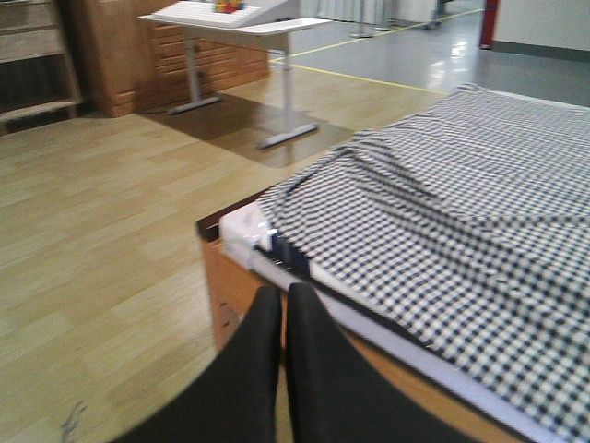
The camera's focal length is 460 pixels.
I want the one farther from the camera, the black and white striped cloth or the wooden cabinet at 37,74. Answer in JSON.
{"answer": "wooden cabinet"}

